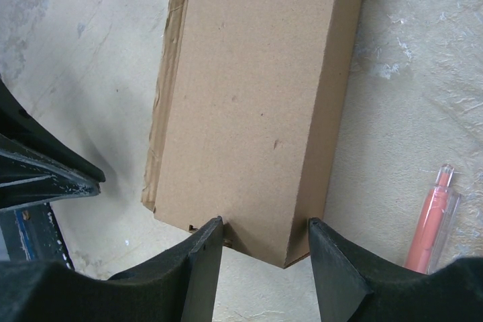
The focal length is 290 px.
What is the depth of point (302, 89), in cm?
13.8
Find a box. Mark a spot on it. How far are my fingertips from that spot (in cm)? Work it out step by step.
Where the fingertips would meet: pixel (266, 216), depth ~ 14.8 cm
Box: pixel (257, 57), depth ~ 14.9 cm
Ahead = object depth - fingertip depth = 14.9 - 14.8 = 0.1 cm
Right of the fingertips ~ -0.5 cm
Down from the fingertips ~ -8.1 cm
Distance = sqrt(ahead**2 + right**2 + down**2) = sqrt(0.1**2 + (-0.5)**2 + (-8.1)**2) = 8.1 cm
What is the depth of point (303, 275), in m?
0.186
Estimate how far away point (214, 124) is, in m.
0.159
